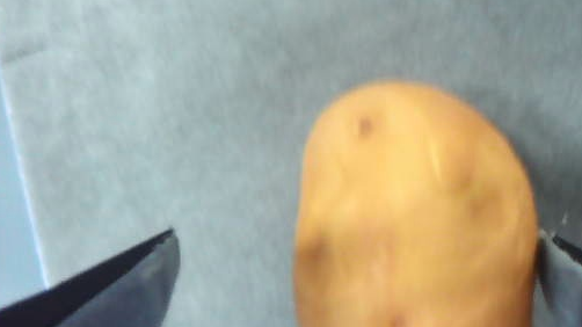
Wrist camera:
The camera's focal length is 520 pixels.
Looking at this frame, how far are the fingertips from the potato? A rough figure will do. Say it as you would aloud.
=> Three centimetres
